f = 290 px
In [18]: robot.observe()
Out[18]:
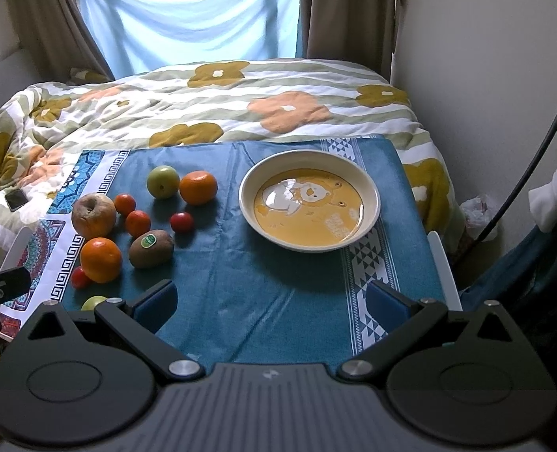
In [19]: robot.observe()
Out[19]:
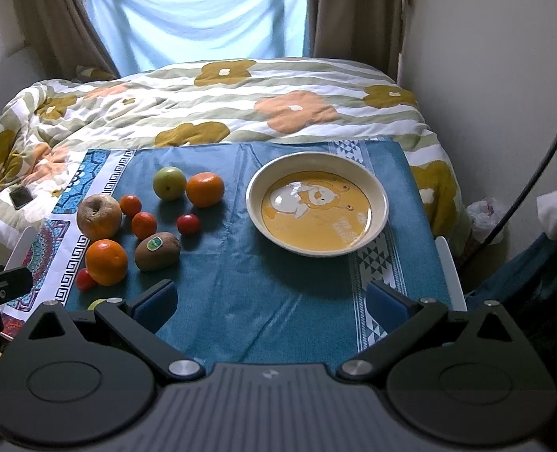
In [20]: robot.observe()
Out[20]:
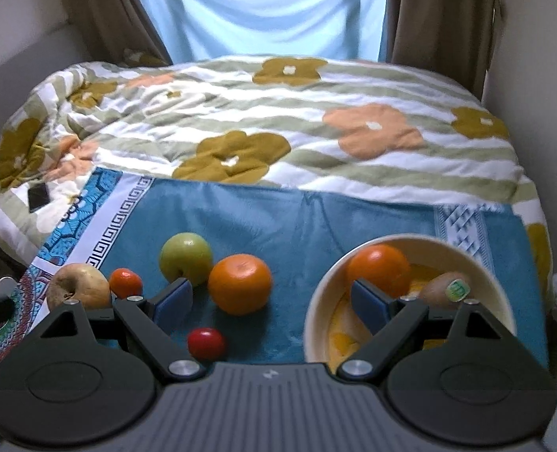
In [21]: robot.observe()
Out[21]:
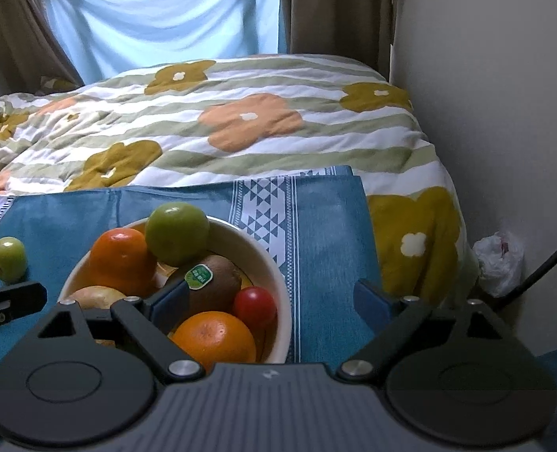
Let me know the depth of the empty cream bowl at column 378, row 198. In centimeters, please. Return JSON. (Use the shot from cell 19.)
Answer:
{"estimate_cm": 41.4}
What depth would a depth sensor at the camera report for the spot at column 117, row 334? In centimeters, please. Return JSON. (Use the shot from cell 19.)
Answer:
{"estimate_cm": 6.8}
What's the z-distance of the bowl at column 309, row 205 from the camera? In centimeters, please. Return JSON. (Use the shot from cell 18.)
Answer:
{"estimate_cm": 43.0}
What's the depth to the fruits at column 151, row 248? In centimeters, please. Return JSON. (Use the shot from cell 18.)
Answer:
{"estimate_cm": 34.7}
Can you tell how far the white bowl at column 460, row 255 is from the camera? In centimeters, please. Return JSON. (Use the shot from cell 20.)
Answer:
{"estimate_cm": 25.4}
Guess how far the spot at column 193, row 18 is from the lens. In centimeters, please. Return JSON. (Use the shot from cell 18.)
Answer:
{"estimate_cm": 130.8}
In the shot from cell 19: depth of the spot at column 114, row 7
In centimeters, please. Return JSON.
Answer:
{"estimate_cm": 116.0}
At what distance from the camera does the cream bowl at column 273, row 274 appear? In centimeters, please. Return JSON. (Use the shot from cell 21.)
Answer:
{"estimate_cm": 21.8}
